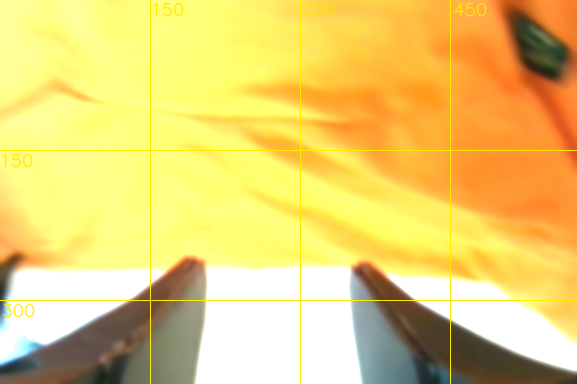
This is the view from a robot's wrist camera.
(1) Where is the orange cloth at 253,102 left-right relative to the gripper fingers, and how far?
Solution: left 0.9 cm
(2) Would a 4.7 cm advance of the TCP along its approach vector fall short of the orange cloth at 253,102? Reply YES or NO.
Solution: YES
